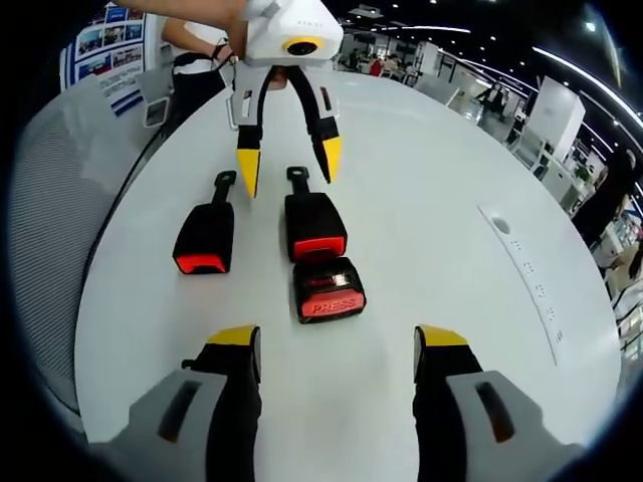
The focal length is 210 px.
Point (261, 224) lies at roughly 214 millimeters from the camera.
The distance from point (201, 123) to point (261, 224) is 400 millimeters.
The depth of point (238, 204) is 228 millimeters.
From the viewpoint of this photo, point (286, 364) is 133 millimeters away.
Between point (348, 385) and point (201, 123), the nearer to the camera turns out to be point (348, 385).
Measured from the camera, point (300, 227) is 177 millimeters away.
